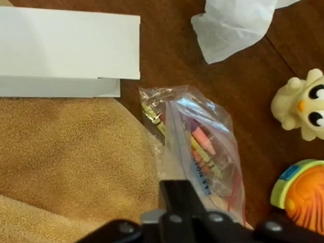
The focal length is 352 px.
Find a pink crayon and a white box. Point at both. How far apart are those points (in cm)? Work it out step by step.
Pink crayon: pixel (203, 141), depth ≈ 35.5 cm
White box: pixel (34, 45), depth ≈ 28.6 cm
Offset across the image ≈ 17.2 cm
Depth offset = 35.5 - 28.6 = 6.9 cm
Total distance = sqrt(offset across the image^2 + depth offset^2) = sqrt(17.2^2 + 6.9^2) = 18.5 cm
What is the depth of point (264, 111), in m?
0.39
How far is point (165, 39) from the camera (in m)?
0.35
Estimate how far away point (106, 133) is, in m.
0.35
